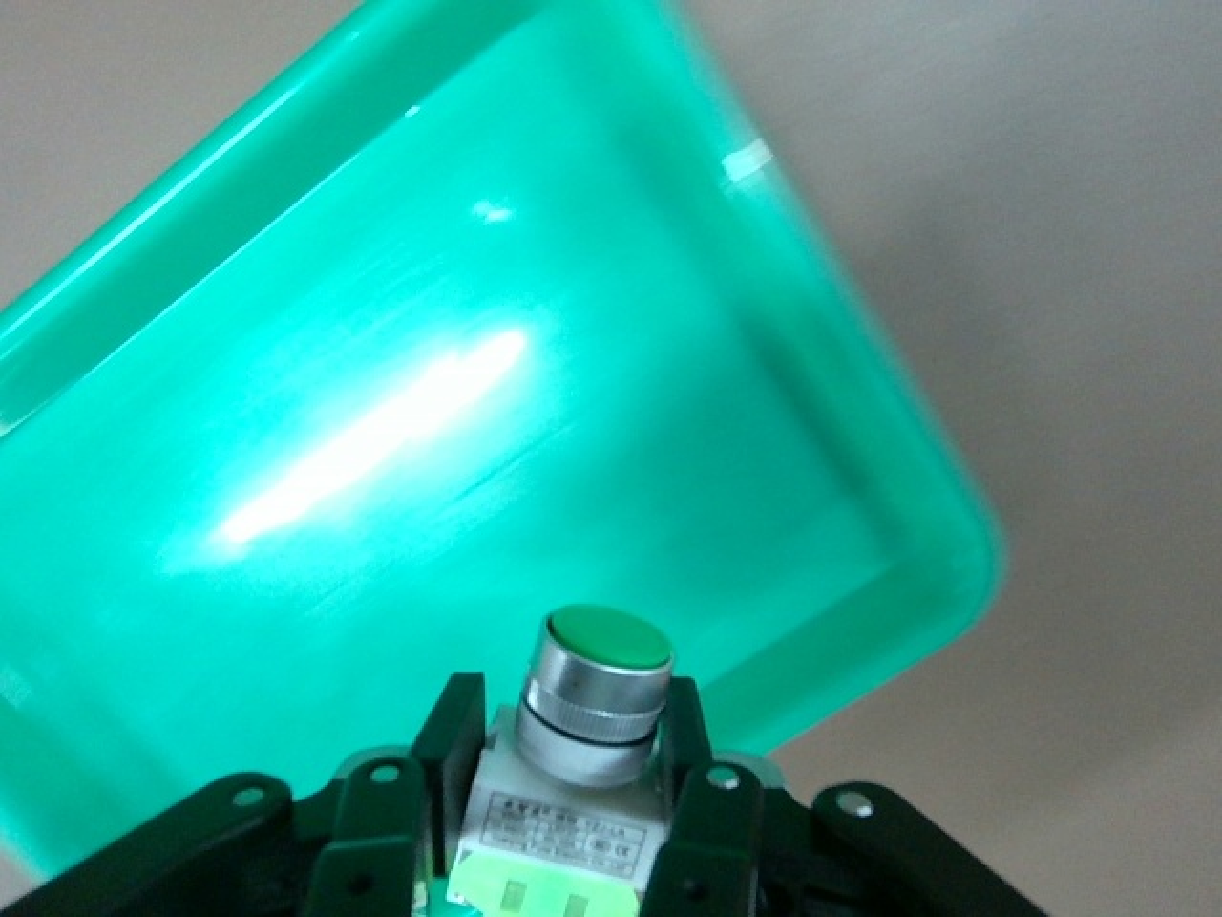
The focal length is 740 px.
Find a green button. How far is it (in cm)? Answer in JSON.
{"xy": [604, 635], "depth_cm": 14.0}
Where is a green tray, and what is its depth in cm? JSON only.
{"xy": [482, 339], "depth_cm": 24.0}
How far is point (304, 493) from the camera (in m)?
0.251
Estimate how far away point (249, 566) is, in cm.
25.8
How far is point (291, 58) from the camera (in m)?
0.221
